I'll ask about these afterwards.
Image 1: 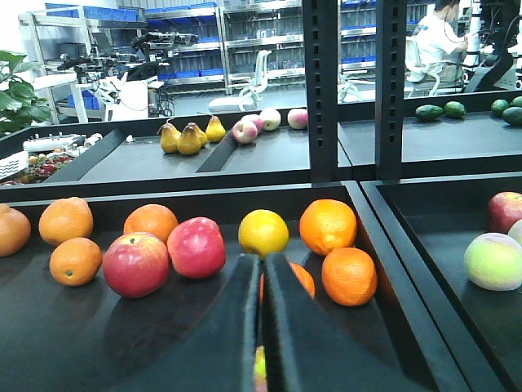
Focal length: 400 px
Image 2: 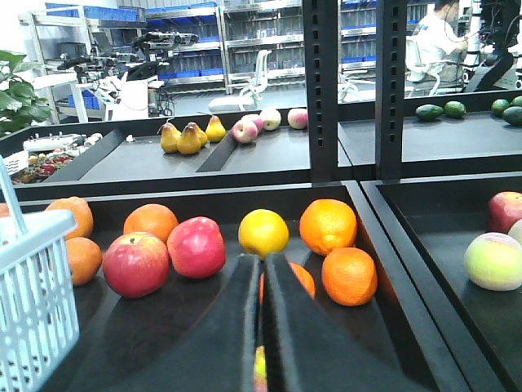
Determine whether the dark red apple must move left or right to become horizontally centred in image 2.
right
